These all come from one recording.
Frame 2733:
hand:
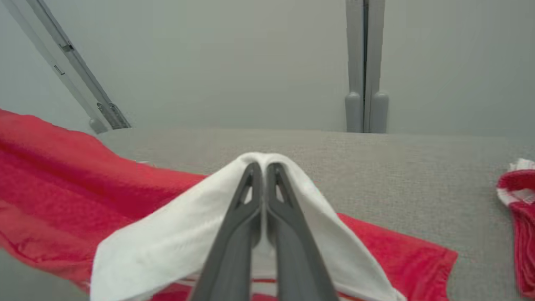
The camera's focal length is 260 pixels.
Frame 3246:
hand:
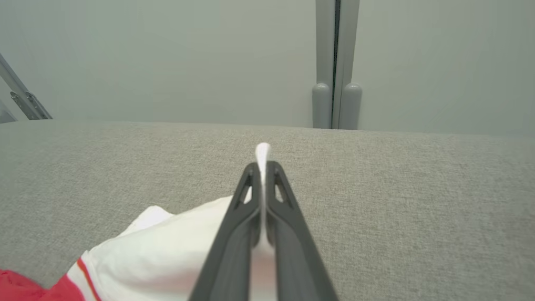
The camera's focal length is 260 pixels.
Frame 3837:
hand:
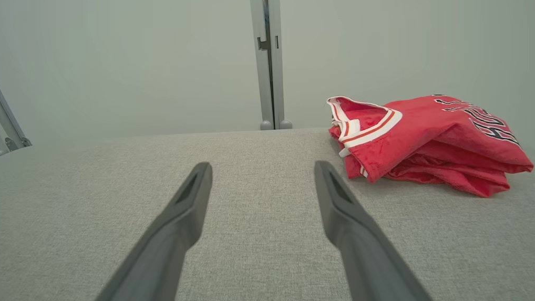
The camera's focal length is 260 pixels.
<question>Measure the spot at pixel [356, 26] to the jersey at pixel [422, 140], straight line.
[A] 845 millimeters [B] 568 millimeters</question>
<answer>B</answer>
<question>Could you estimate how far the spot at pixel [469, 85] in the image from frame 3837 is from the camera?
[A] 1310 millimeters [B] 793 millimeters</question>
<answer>B</answer>
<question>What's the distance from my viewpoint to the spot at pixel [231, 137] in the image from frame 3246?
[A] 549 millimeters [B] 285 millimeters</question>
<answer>B</answer>
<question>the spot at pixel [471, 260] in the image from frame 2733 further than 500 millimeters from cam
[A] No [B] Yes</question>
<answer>A</answer>
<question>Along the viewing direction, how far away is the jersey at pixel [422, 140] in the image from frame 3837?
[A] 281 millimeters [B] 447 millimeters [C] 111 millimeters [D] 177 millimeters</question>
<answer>A</answer>
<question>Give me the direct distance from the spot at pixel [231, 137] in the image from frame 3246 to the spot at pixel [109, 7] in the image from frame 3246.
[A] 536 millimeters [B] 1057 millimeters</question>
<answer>A</answer>
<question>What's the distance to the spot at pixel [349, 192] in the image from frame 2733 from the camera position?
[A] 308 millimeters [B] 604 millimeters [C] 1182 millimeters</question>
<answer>A</answer>
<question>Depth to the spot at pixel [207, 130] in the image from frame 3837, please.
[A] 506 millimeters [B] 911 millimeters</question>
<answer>B</answer>
